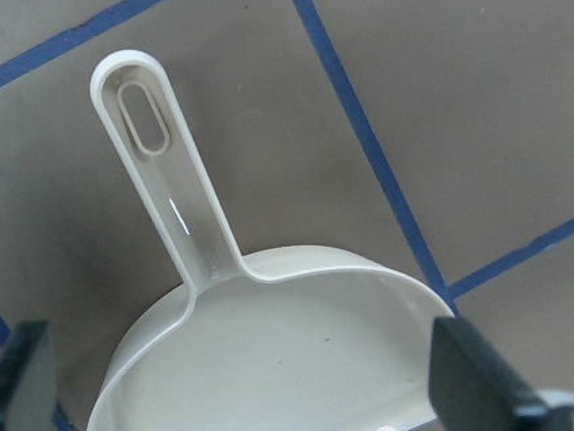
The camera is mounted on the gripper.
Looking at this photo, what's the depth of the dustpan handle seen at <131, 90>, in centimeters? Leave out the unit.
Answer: 34.5
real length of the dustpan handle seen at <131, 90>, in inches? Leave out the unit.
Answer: 5.7
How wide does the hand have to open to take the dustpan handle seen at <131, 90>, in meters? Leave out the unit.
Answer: 0.039
